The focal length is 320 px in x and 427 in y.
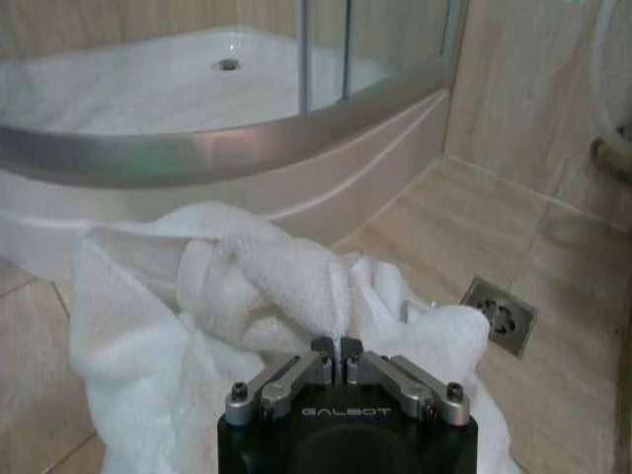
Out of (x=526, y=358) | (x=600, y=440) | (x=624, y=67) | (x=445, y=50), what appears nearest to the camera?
(x=600, y=440)

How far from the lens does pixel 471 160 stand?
76.5 centimetres

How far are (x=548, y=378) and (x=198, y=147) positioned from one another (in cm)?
50.9

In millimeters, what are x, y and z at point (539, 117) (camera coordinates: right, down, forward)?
(462, -197, 651)

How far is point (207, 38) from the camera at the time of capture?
963mm

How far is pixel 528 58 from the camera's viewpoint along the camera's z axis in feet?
2.064

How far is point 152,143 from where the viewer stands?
400 mm

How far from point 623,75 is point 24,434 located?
0.948 meters

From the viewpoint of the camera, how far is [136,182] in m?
0.411

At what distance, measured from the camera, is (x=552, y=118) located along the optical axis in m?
0.636

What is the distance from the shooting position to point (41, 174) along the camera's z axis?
0.411m

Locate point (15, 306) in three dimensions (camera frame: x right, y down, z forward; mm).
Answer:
(-424, 66, 443)

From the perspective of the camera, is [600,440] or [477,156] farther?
[477,156]

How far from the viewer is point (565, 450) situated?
1.144ft

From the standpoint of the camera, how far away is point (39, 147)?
39.7 cm

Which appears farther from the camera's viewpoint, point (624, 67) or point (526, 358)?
point (624, 67)

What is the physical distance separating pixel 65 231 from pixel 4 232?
0.102 m

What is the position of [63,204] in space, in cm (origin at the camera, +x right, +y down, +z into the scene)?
(-34.6, -4.0, 42.9)

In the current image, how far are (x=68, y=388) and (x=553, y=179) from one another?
0.885 m

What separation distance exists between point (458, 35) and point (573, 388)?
55.1 cm

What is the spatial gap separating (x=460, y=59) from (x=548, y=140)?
0.735 ft

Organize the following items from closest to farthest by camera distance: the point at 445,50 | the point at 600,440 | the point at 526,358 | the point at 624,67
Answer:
the point at 600,440
the point at 526,358
the point at 624,67
the point at 445,50

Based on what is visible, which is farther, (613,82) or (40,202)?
(613,82)
